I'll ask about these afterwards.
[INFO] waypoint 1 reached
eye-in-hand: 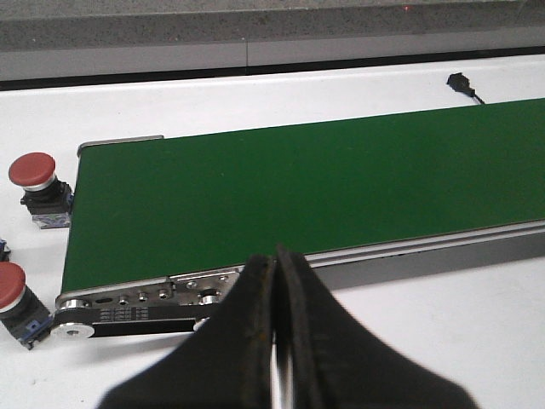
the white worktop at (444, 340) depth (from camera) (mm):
359
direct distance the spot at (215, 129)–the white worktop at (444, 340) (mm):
334
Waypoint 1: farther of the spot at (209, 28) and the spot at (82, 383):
spot at (209, 28)
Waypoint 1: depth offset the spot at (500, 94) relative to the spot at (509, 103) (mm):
123
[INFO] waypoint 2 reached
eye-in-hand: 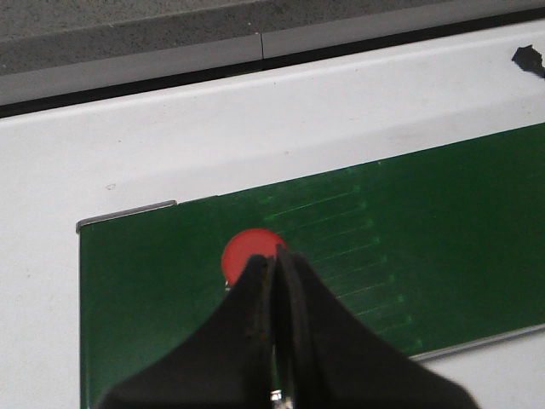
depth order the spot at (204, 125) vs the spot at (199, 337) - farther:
spot at (204, 125)
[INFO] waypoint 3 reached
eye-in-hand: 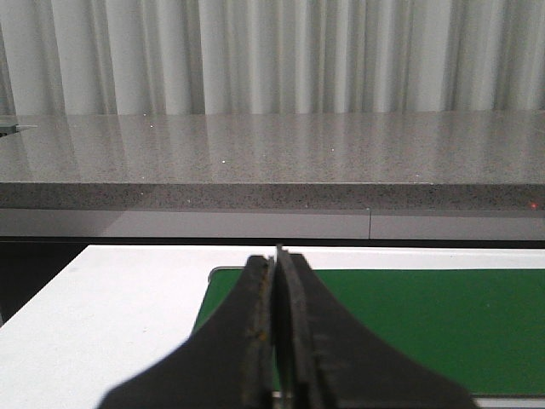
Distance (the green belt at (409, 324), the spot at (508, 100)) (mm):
996
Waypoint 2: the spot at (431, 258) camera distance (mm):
301
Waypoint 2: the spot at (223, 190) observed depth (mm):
411
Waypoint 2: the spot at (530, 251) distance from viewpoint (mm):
300
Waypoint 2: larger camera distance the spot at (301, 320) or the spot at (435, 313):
spot at (435, 313)
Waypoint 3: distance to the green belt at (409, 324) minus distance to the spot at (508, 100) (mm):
-785
